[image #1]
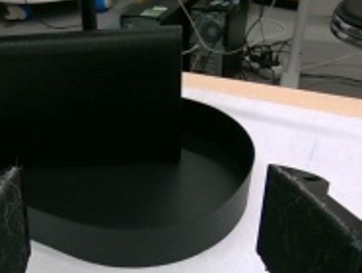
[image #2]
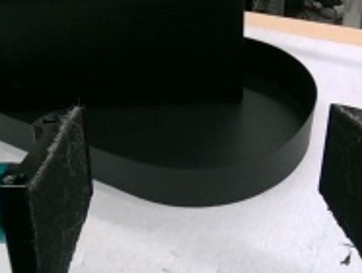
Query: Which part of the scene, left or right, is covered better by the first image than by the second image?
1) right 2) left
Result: 1)
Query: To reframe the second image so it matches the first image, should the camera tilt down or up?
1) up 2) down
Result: 1)
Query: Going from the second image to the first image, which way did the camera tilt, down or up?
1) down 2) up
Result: 2)
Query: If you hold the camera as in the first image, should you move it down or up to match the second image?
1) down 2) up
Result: 1)
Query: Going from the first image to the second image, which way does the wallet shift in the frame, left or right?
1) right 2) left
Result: 1)
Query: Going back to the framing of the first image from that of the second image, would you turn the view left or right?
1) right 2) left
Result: 1)
